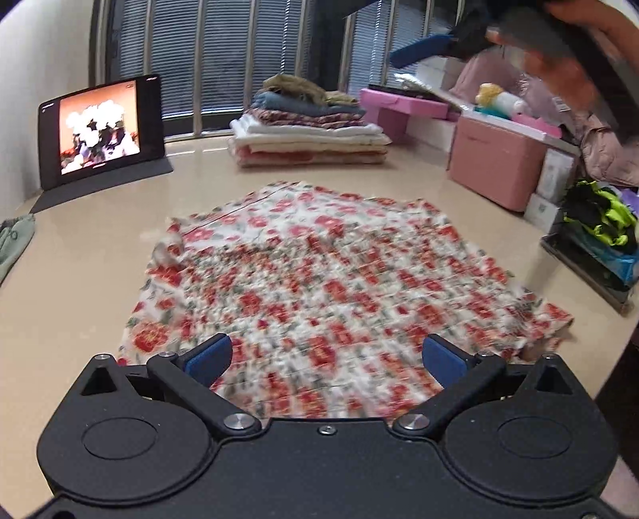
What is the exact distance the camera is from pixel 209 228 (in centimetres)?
28.9

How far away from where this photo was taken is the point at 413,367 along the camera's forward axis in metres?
0.171

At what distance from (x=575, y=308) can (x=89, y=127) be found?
81.3 cm

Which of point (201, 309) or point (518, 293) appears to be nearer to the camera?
point (201, 309)

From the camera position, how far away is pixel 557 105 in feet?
1.586

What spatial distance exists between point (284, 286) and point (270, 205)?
0.152 metres

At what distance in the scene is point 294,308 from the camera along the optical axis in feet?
0.676

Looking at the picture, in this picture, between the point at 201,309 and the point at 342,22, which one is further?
the point at 342,22

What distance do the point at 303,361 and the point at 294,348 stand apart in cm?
1.1

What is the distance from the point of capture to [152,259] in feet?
0.775

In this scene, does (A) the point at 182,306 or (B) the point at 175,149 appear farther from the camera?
(B) the point at 175,149

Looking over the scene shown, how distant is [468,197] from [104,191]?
0.603m

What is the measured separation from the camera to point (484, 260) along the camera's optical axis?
287 mm

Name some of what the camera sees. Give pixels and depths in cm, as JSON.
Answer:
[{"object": "tablet", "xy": [100, 128], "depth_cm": 41.1}]

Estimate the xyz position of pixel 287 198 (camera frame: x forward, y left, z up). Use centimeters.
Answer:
(37.0, 5.1, 8.1)

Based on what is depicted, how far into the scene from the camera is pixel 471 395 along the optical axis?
6.7 centimetres

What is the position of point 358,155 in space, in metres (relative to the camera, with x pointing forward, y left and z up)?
(0.519, -0.057, 0.195)

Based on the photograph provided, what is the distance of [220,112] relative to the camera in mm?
681
